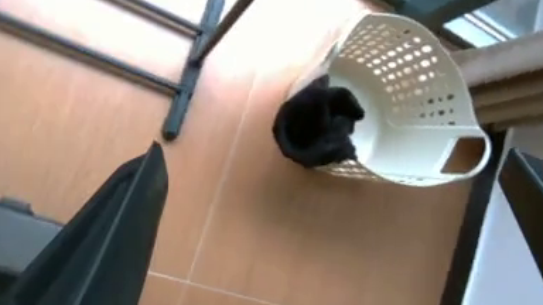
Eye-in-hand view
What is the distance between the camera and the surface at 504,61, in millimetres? 1166 mm
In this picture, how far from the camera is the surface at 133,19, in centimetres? 117.2 cm
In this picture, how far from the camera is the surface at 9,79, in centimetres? 106.6 cm
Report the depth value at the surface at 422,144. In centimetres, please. 122.2 cm
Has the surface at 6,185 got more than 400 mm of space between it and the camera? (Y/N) Y
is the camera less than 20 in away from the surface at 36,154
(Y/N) N
